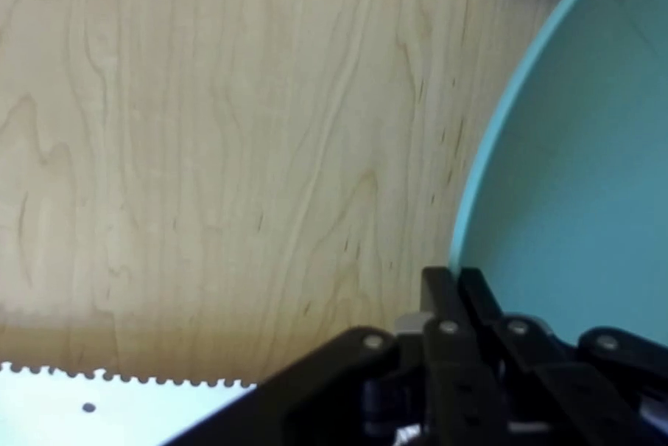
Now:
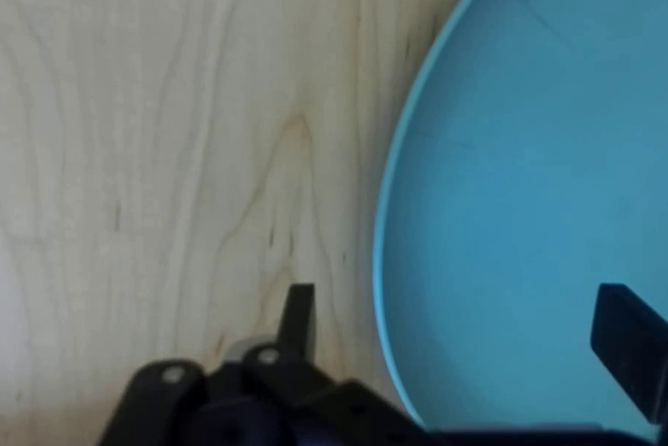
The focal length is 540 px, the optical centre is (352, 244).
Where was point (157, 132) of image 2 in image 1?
[289, 175]
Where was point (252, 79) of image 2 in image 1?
[346, 150]
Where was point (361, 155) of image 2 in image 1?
[407, 199]
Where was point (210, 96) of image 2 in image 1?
[320, 158]
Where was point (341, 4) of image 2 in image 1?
[402, 109]
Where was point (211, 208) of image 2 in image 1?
[312, 222]
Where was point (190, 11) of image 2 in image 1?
[315, 111]
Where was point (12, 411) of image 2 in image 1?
[186, 327]
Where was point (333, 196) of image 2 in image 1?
[387, 223]
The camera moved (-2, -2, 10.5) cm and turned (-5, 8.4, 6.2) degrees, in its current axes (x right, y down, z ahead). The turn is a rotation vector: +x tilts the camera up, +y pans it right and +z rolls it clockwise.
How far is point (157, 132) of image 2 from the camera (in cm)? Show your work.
In image 1: (289, 175)
Lens distortion: small
Corrected for the turn = (289, 175) rotated by (5, -8.4, -6.2) degrees = (195, 136)
Disparity in x = 195 − 157 = 38 px
Pixels from centre = 195 − 352 = -157 px
Depth = (focal length × move right − pixels from centre × move ahead) ÷ disparity = (540 × (-2) − (-157) × 10.5) ÷ 38 = (-1080 − (-1648.5)) ÷ 38 = 568.5 ÷ 38 = 15.0 cm
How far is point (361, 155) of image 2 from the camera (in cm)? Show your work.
In image 1: (407, 199)
Lens distortion: small
Corrected for the turn = (407, 199) rotated by (5, -8.4, -6.2) degrees = (320, 150)
Disparity in x = 320 − 361 = -41 px
Pixels from centre = 320 − 352 = -32 px
Depth = (focal length × move right − pixels from centre × move ahead) ÷ disparity = (540 × (-2) − (-32) × 10.5) ÷ (-41) = (-1080 − (-336)) ÷ (-41) = -744 ÷ (-41) = 18.1 cm
